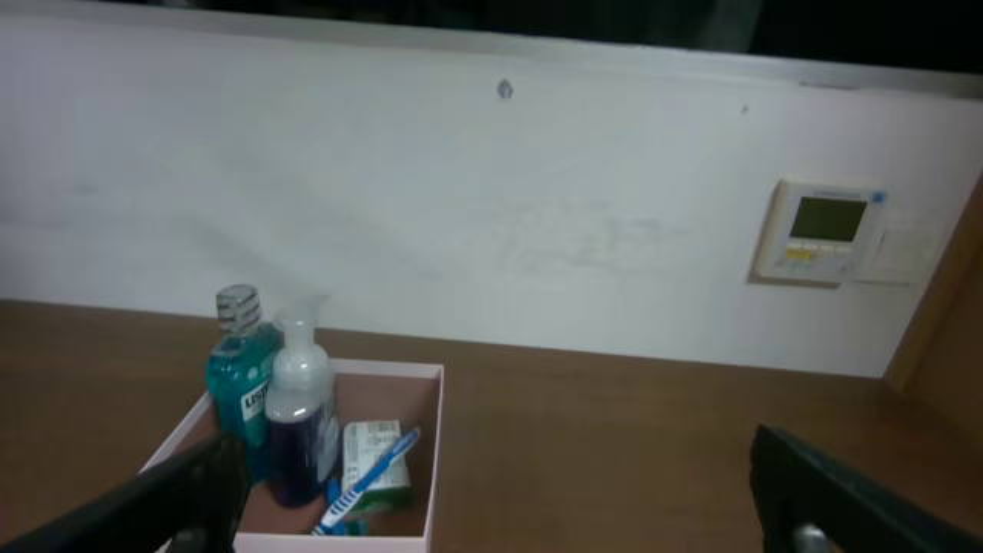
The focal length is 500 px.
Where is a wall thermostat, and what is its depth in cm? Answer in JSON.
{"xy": [820, 228], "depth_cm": 60.8}
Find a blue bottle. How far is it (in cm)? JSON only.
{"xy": [243, 352], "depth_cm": 38.9}
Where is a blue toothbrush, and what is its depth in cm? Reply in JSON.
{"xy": [397, 450], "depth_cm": 43.7}
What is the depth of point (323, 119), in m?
0.60
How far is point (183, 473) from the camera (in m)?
0.08
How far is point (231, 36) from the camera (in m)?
0.56
